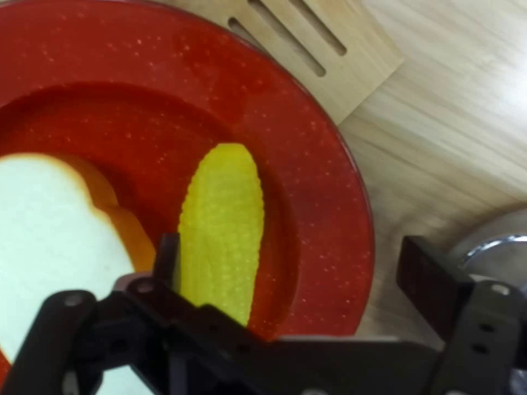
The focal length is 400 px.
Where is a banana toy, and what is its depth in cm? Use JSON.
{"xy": [223, 225], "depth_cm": 17.5}
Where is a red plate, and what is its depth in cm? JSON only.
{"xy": [85, 44], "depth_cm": 16.2}
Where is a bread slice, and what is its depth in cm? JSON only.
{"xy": [25, 219], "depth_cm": 18.3}
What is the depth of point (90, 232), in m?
0.179
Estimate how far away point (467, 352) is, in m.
0.082
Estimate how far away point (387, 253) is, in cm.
22.4
